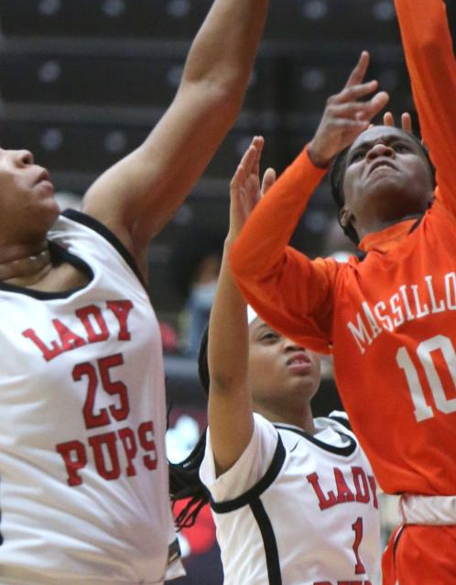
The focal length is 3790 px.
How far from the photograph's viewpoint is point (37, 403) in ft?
19.7

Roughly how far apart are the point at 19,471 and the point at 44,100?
20.7 metres

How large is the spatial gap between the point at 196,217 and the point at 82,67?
1455mm

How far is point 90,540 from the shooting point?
19.6ft

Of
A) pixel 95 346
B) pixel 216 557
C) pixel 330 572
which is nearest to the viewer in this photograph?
pixel 95 346

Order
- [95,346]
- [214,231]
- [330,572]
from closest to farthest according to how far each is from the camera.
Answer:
[95,346], [330,572], [214,231]

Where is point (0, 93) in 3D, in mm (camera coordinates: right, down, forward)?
(-1600, -1397, 26709)

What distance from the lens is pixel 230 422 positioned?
7.11m

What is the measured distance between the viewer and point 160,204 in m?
6.68

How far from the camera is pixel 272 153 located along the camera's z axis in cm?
2440

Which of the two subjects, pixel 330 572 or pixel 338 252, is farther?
pixel 338 252

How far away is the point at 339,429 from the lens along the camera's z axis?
787 cm

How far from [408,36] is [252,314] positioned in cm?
135

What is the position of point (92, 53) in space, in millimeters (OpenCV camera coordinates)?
(-947, -1664, 26432)

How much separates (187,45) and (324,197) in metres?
1.51

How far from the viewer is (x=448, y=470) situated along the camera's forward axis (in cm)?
669

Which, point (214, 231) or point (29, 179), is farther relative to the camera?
point (214, 231)

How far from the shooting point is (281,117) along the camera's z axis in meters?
24.4

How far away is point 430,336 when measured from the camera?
265 inches

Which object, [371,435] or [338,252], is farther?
[338,252]

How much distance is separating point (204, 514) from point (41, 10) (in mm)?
12189

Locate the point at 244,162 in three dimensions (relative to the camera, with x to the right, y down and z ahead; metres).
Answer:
(0.03, -0.24, 6.88)

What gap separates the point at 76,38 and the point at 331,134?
2015 cm
